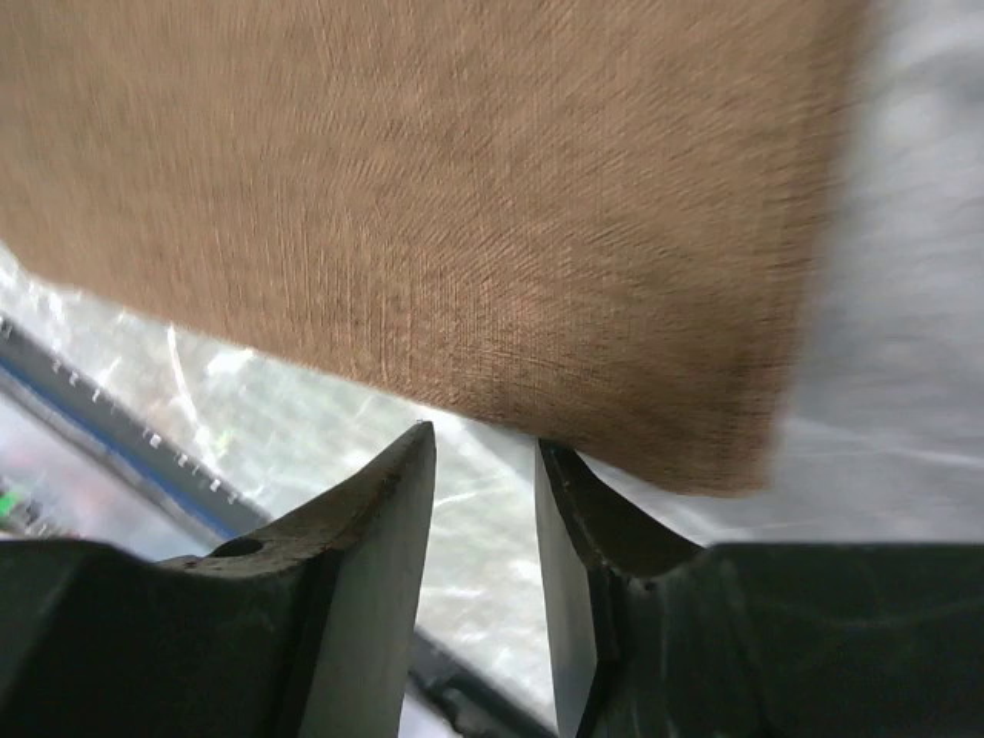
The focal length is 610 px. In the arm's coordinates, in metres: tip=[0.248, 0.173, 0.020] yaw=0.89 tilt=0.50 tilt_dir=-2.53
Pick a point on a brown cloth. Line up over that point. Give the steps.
Brown cloth: pixel (534, 216)
Where the gripper would land: (491, 428)
Gap right in the picture ~ 0.010 m
Gap up in the picture ~ 0.062 m
Picture right, in the arm's axes = (cos(yaw), sin(yaw)) = (cos(0.89), sin(0.89)) = (0.629, 0.777)
Picture up, in the arm's axes = (-sin(yaw), cos(yaw)) = (-0.777, 0.629)
Move = gap right * picture right + gap up * picture up = 0.010 * (0.629, 0.777) + 0.062 * (-0.777, 0.629) = (-0.042, 0.047) m
Goal = tip + move = (0.248, 0.173) + (-0.042, 0.047) = (0.206, 0.220) m
Length of the move = sqrt((-0.042)**2 + 0.047**2) = 0.063 m
Lined up before the move (within 0.02 m)? 0.063 >= 0.02, so no
